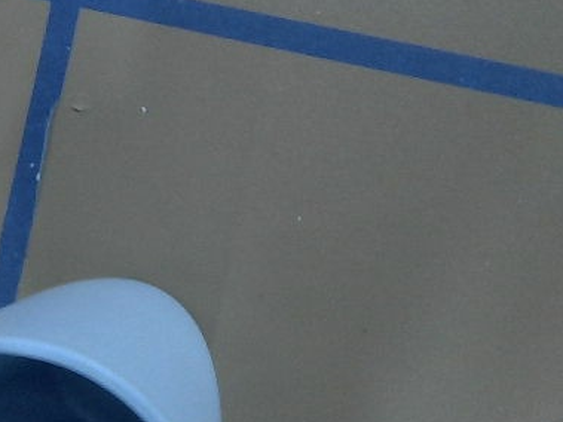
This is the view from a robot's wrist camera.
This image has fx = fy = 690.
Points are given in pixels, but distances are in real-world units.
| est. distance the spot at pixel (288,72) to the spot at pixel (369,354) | 0.095 metres |
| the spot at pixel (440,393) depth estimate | 0.232 metres |
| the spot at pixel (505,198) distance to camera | 0.225 metres |
